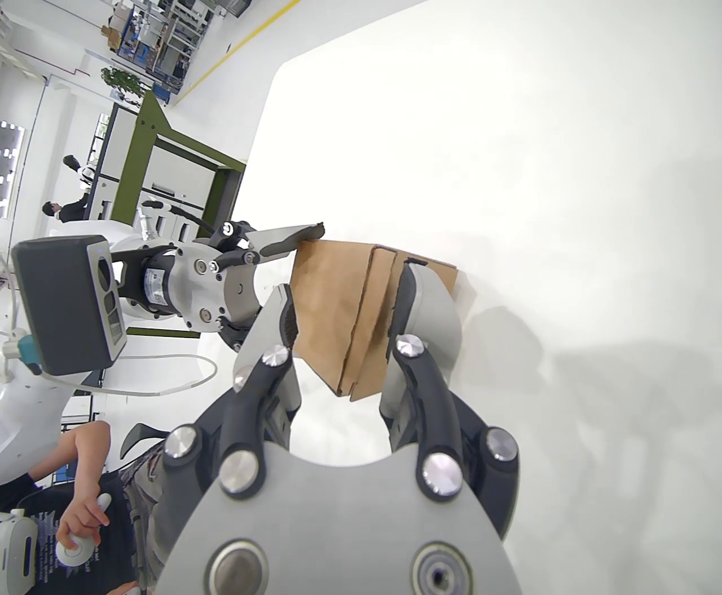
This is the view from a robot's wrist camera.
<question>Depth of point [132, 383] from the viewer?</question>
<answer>355 centimeters</answer>
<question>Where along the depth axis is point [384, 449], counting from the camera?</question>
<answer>22 centimeters</answer>
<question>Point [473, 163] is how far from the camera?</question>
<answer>20 centimeters</answer>
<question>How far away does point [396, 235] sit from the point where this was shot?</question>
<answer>24 centimeters</answer>
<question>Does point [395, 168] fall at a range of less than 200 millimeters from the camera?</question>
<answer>No</answer>
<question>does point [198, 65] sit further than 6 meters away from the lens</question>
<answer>No</answer>
